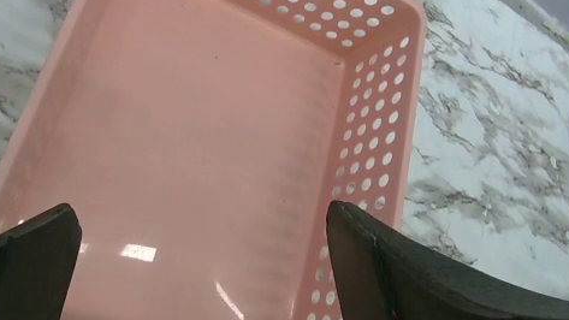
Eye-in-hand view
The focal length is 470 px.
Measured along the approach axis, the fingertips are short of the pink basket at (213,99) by 16 cm.
